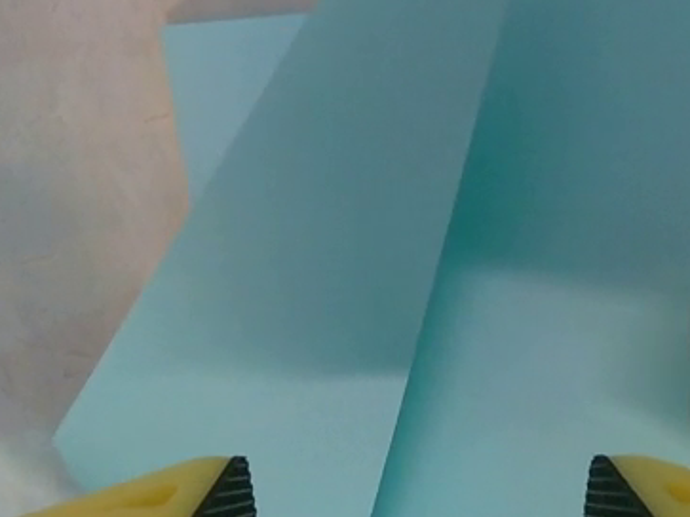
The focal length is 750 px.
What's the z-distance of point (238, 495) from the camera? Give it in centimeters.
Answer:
9.2 centimeters.
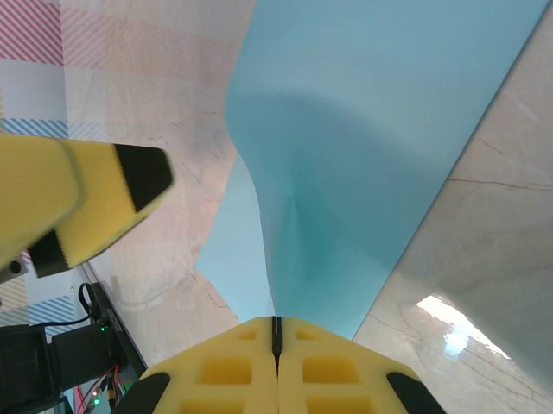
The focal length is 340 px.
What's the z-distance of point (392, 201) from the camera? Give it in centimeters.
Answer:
10.9 centimeters.
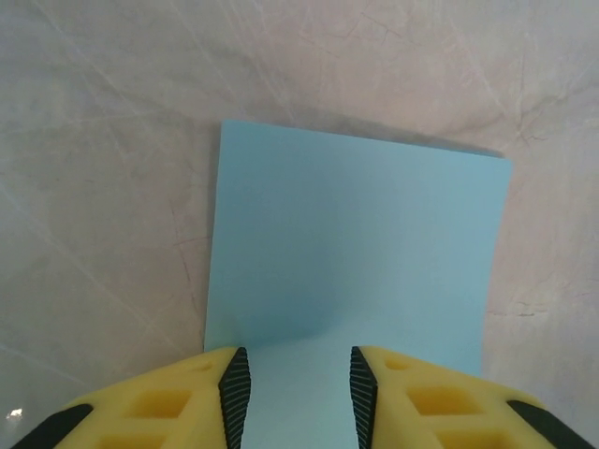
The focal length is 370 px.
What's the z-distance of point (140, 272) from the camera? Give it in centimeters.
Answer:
8.1 centimeters.
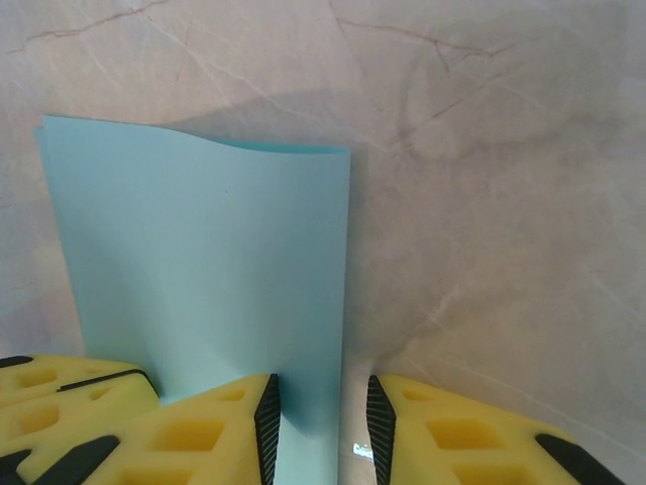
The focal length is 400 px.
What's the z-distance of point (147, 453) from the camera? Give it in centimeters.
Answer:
5.8 centimeters.
